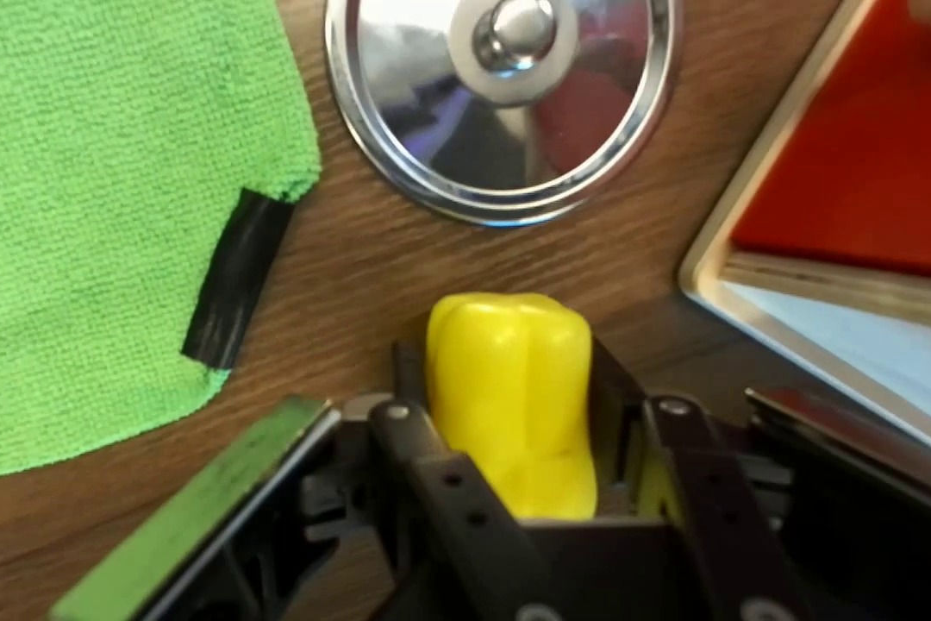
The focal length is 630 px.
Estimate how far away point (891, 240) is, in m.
0.134
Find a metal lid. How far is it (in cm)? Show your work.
Location: (502, 93)
Edges: (342, 112), (659, 112)
Apparent span = 659 − 342 = 317 px
Physical span ≈ 8.9 cm
Distance from the camera = focal length × physical span / apparent span = 630 × 8.9 / 317 = 17.7 cm
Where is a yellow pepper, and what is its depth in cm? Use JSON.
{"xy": [509, 341], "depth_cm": 15.1}
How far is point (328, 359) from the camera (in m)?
0.187
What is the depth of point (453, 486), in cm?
9.4
